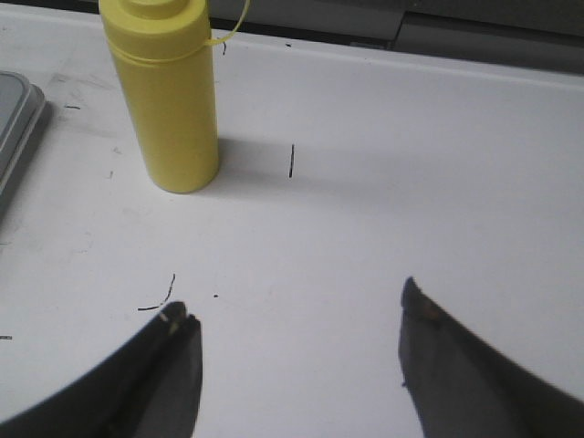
How far ahead along the tool axis is the bottle at pixel x=159, y=40 from the TCP in millimetres? Leave out the unit.
=> 170
Determine the lateral and vertical displacement of the end effector required to align it with the bottle at pixel x=159, y=40 in the tool frame. Report lengths in millimetres. Leave out the unit. Positive means right and up.
=> [-77, +70]
